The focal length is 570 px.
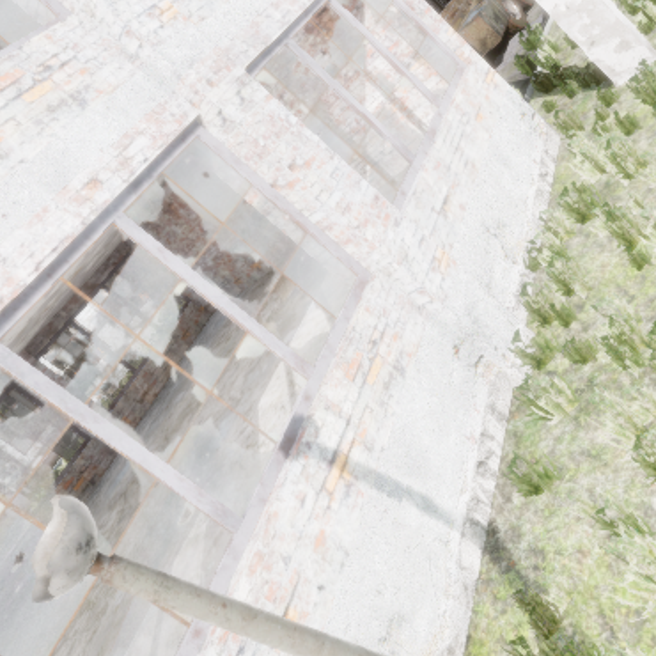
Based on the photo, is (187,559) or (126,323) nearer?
(187,559)

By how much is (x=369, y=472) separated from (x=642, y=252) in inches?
133

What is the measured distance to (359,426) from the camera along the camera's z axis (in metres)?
4.75

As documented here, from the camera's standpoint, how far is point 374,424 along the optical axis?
4.86 m

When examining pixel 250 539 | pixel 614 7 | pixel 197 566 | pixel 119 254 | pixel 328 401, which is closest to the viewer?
pixel 250 539

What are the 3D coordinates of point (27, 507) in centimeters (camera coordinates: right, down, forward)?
(-1456, 848, 2791)

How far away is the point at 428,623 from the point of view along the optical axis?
4.59m

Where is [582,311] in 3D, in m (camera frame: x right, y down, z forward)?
(2.54, -0.22, 5.96)

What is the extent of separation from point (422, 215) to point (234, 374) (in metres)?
5.05

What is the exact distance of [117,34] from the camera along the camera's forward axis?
14.5ft

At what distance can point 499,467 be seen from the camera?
18.2 ft

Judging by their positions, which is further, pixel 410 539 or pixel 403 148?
pixel 403 148

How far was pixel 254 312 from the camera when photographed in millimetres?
11892

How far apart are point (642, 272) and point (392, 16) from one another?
16.5 feet

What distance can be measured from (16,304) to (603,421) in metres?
4.33

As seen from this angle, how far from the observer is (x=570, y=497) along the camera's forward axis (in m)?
4.49

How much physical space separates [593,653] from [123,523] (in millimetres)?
7489

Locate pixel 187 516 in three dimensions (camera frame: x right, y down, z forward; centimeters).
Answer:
(-178, 229, 737)

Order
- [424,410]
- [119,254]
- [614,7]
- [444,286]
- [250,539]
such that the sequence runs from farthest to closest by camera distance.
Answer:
[119,254]
[614,7]
[444,286]
[424,410]
[250,539]

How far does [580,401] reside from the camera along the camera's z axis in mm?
5246

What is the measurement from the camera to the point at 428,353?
5.49 metres

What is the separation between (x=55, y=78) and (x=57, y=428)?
96.3 feet
